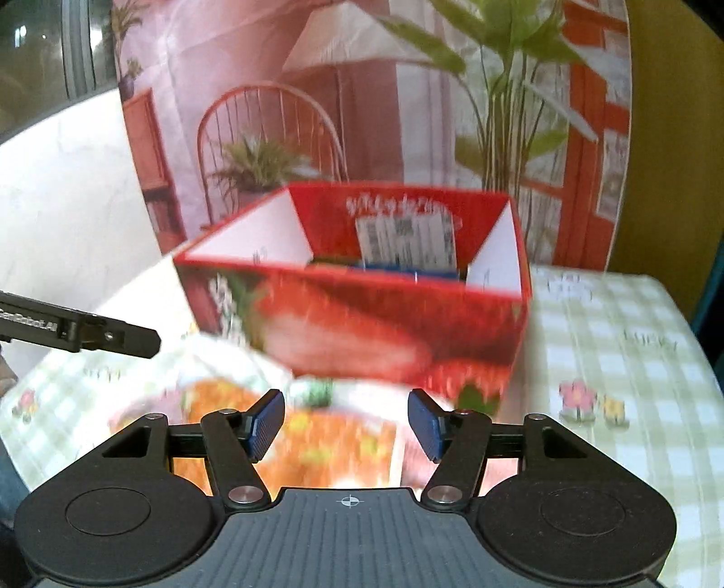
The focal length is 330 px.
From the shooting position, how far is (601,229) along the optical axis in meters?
0.439

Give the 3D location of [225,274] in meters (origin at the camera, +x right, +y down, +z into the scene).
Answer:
(-0.102, -0.034, 0.276)

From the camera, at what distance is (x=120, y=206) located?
97.1cm

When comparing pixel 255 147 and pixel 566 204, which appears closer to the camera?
pixel 566 204

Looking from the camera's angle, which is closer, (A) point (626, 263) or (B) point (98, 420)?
(B) point (98, 420)

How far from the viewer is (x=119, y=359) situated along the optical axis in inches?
14.63

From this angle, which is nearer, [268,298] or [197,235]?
[268,298]

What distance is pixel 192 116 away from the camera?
2.218 ft

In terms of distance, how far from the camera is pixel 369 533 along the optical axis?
4.7cm

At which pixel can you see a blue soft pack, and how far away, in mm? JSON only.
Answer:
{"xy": [407, 266], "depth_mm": 456}

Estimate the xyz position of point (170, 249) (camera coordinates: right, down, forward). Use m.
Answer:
(-0.594, -0.218, 1.028)

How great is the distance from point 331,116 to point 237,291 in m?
0.449

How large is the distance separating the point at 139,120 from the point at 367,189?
2.759ft

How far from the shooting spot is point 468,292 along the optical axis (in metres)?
0.197

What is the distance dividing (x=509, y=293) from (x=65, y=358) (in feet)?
1.922

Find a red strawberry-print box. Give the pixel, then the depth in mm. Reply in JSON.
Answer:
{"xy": [362, 311], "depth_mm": 239}

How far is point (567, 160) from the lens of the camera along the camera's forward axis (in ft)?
1.347

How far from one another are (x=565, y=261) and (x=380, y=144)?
15.54 inches

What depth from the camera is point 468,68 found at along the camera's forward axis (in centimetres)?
40.1
